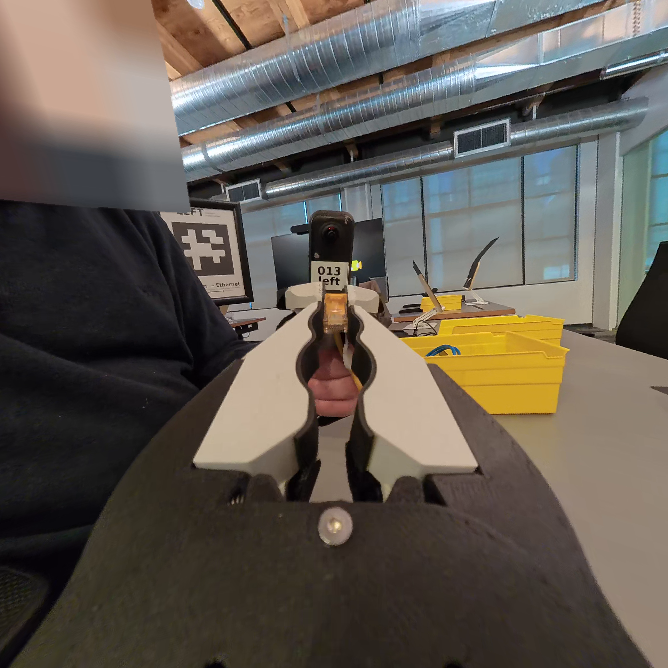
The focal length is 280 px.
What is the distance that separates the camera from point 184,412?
7.6 centimetres

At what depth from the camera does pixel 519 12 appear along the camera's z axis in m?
2.069

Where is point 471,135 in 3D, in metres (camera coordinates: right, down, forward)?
(1.860, -2.688, 3.789)

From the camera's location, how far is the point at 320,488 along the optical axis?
0.316 meters

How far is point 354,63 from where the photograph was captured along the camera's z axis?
7.745ft

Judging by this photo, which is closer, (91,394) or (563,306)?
(91,394)

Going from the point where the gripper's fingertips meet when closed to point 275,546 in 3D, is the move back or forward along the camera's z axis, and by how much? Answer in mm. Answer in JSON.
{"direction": "back", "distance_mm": 106}

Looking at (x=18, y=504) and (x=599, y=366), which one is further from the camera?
(x=599, y=366)

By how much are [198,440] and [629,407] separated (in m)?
0.616

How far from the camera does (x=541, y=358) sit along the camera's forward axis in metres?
0.410

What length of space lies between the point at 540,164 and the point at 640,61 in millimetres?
1831

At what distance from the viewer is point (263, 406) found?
3.05 inches

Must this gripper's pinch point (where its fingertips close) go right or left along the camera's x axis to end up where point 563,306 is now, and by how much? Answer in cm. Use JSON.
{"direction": "right", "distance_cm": 369.0}

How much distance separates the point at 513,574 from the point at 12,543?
0.968ft

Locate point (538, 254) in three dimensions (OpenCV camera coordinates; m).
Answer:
(3.306, -1.280, 4.533)

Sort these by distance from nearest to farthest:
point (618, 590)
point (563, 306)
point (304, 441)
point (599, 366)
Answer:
point (304, 441), point (618, 590), point (599, 366), point (563, 306)

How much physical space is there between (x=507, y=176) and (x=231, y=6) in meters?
4.219

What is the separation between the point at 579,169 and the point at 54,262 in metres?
6.052

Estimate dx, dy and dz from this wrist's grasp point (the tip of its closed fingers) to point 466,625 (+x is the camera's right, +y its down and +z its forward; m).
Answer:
(0.018, 0.056, -0.113)

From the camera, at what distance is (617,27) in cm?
233.3

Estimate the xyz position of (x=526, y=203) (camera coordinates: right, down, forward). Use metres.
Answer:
(3.070, -2.086, 4.476)

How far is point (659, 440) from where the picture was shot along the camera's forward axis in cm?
34.3

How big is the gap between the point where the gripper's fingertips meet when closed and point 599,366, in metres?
0.775

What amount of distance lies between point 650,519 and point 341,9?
3845mm

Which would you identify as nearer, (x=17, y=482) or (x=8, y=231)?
(x=17, y=482)

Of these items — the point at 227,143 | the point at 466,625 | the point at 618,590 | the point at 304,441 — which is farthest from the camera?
the point at 227,143

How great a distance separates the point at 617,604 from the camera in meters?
0.180
